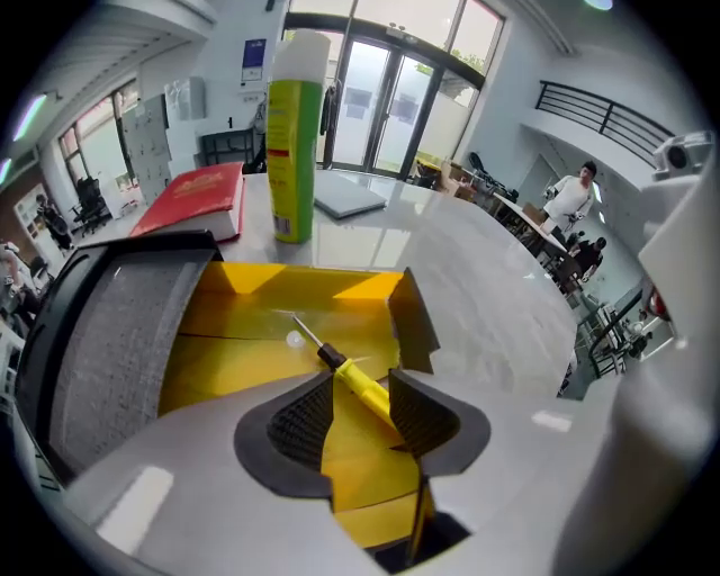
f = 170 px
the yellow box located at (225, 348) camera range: 0.121 meters.
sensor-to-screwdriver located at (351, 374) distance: 0.120 meters.
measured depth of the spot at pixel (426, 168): 2.617 meters.
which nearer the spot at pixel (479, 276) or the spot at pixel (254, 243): The spot at pixel (254, 243).
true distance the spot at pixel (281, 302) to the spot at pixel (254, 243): 0.112 meters.
